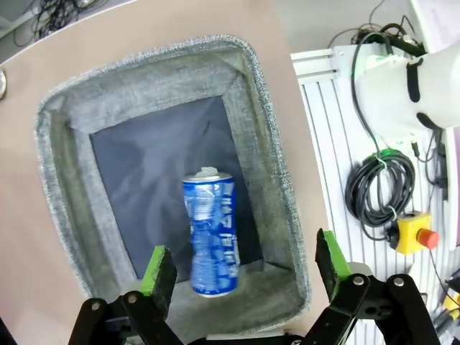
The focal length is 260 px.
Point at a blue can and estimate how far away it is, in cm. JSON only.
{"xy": [208, 190], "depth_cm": 24.5}
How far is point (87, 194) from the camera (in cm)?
27.8
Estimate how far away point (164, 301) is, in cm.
10.7
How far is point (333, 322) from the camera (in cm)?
7.1
